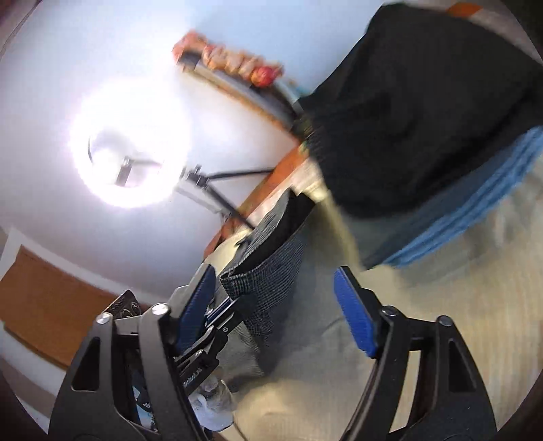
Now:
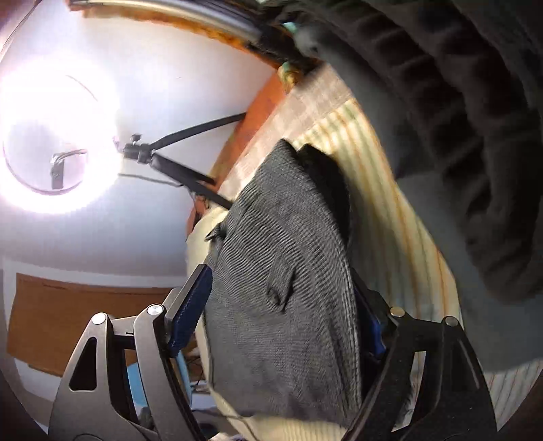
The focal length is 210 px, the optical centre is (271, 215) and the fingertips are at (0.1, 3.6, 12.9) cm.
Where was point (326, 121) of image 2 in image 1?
[318, 182]
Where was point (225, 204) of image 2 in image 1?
[251, 227]
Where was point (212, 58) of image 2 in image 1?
[259, 129]
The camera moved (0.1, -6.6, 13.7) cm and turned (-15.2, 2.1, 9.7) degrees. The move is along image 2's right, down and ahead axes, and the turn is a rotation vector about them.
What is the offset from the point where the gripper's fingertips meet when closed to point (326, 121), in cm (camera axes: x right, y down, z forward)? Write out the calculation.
In image 1: (318, 182)
Lens distortion: too large to triangulate
Depth by eye ≈ 16.3 cm
Right of the camera ≈ 4.7 cm
Down from the camera ≈ -8.0 cm
From the fingertips = (right, down, depth) - fingertips = (4.7, -8.0, 16.3) - (0.1, 3.6, 12.9) = (4.6, -11.6, 3.4) cm
Is that point where the fingertips would close? no
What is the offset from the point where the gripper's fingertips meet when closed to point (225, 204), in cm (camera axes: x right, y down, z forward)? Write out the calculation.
In image 1: (251, 227)
Lens distortion: small
Without the rotation = (251, 227) rotated by (15.2, -2.1, -9.7) degrees = (240, 175)
Shift in y = 175 - 204 = -29 px
Pixels from centre = 175 - 215 = -40 px
Depth = (focal length · move down - pixels from centre · move ahead) / shift = (210 · (-6.6) - (-40) · 13.7) / (-29) = (-1386 - (-548)) / (-29) = -838 / (-29) = 28.9 cm
Right of the camera = (x - centre x) · depth / focal length = (225 - 271) · 28.9 / 210 = -6.3 cm
Down from the camera = (y - centre y) · depth / focal length = (204 - 215) · 28.9 / 210 = -1.5 cm
From the fingertips = (right, down, depth) - fingertips = (-6.3, -1.5, 28.9) - (0.1, 3.6, 12.9) = (-6.4, -5.1, 16.0) cm
Is that point where the fingertips would close? no
